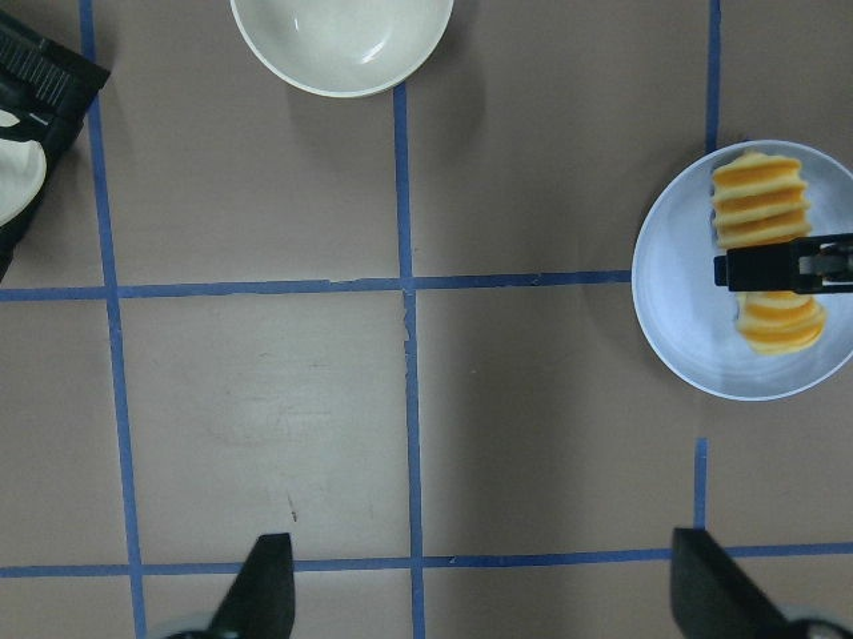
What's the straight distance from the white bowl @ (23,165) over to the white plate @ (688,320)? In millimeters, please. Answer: 529
